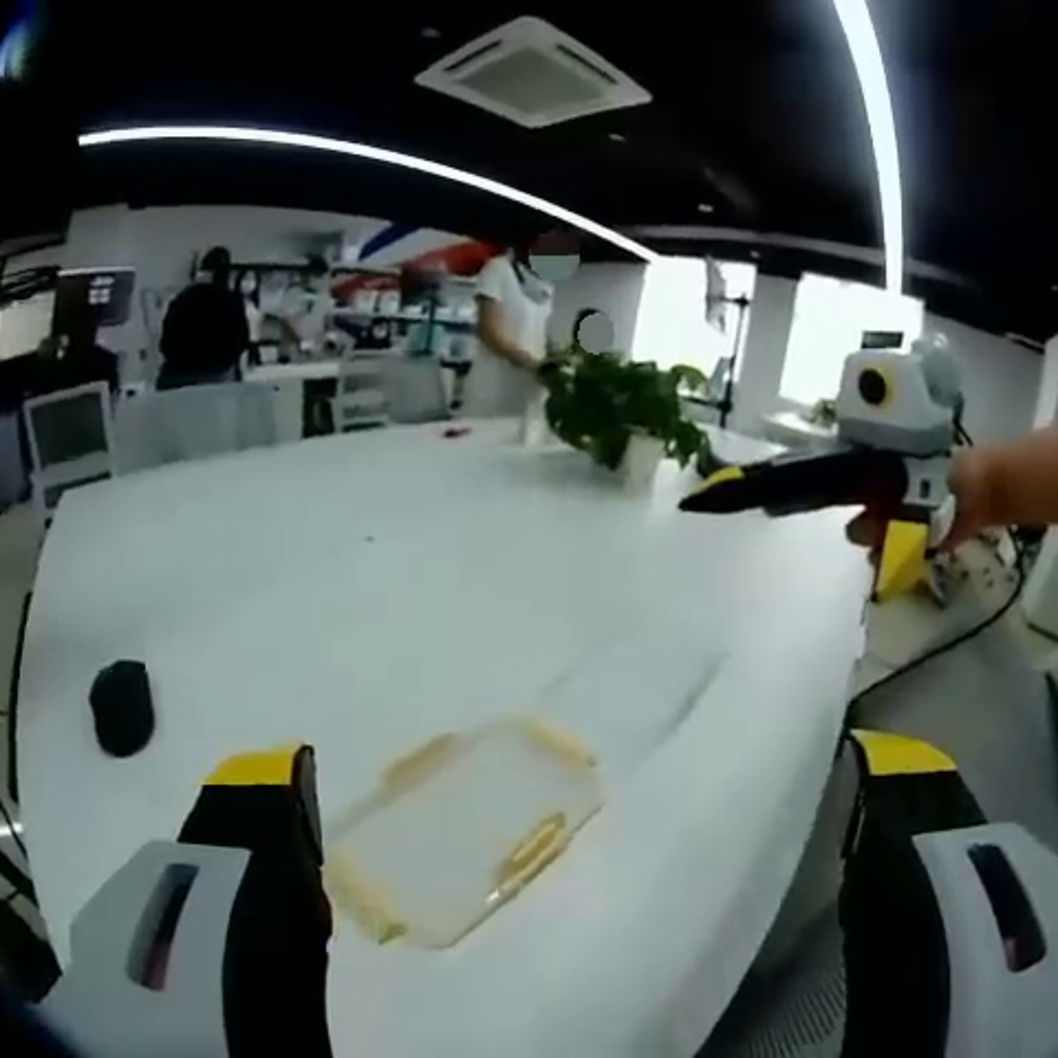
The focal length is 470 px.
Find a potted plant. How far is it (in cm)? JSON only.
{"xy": [609, 406], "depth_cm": 87.2}
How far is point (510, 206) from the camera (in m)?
4.53
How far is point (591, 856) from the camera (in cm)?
24.0
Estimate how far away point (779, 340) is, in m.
5.00
